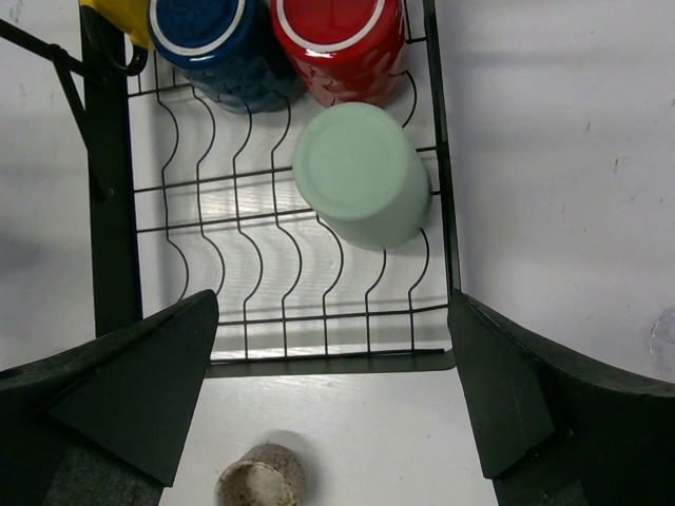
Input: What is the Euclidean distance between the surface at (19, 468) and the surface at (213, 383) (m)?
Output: 0.347
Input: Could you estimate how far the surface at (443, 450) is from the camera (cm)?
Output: 34.8
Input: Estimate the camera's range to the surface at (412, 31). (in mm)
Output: 347
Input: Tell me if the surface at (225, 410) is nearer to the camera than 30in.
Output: yes
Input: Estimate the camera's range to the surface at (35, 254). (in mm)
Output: 430
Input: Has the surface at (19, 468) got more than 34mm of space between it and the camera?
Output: yes
